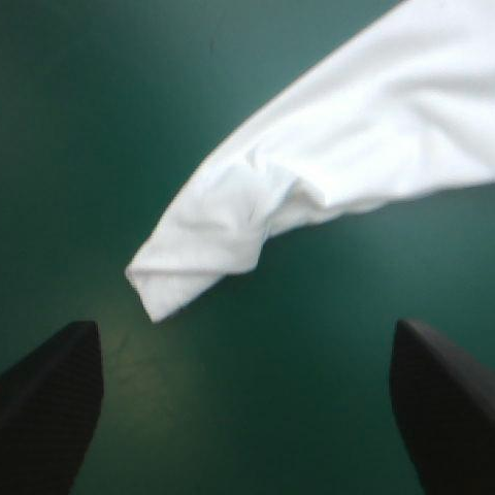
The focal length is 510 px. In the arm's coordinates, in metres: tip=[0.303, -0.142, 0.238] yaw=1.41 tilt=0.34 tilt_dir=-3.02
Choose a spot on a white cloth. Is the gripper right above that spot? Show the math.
White cloth: at (454, 93)
Spot straight below the gripper: (277, 268)
Gap right in the image ≈ 0.088 m
Gap up in the image ≈ 0.085 m
Image right, in the arm's axes = (cos(yaw), sin(yaw)) = (cos(1.41), sin(1.41)) = (0.160, 0.987)
Image up, in the arm's axes = (-sin(yaw), cos(yaw)) = (-0.987, 0.160)
Move = gap right · image right + gap up · image up = 0.088 · (0.160, 0.987) + 0.085 · (-0.987, 0.160) = (-0.070, 0.100) m
New position = tip + move = (0.303, -0.142) + (-0.070, 0.100) = (0.233, -0.042) m
Distance to move = √((-0.070)² + 0.100²) = 0.122 m
Lined up (within 0.02 m)? 0.122 ≥ 0.02, so no
